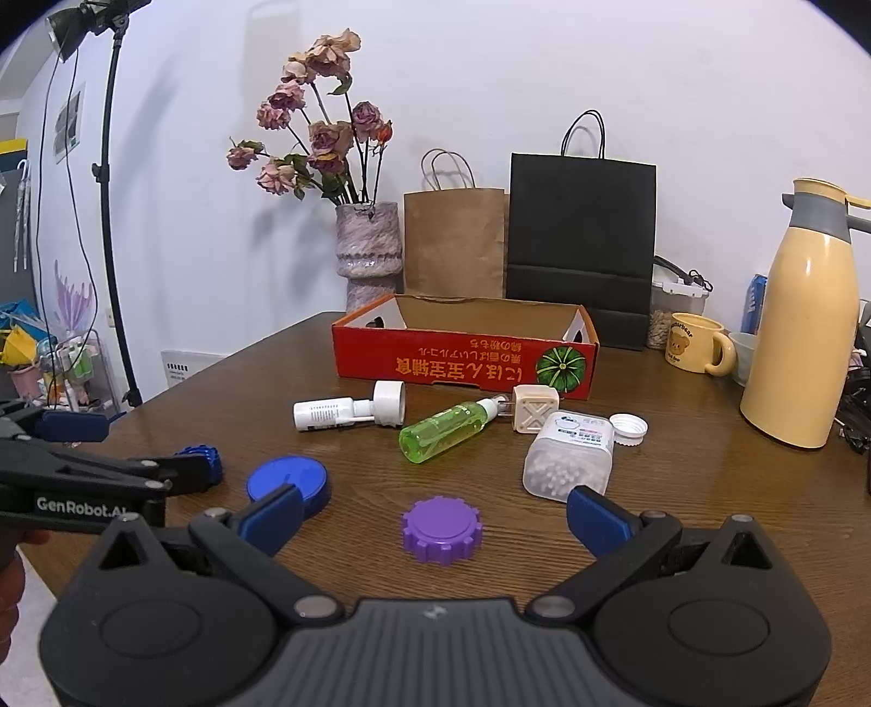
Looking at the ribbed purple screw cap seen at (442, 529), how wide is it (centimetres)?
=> 5.5 centimetres
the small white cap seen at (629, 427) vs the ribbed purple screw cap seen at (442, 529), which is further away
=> the small white cap
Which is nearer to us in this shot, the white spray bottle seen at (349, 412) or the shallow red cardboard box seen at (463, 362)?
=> the white spray bottle
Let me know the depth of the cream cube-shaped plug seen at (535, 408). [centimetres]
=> 38.5 centimetres
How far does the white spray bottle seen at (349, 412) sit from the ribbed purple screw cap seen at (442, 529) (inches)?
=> 7.3 inches
